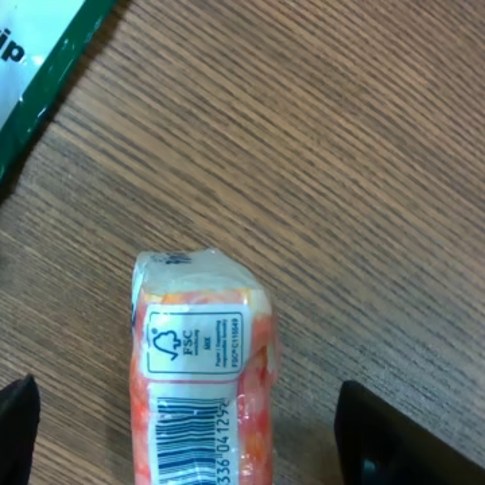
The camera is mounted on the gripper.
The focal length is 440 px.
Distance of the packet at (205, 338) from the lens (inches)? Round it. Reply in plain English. That's 3 in.
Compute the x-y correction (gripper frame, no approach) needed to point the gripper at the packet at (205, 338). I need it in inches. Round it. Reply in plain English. 0 in right and 1 in up in the end effector's frame.
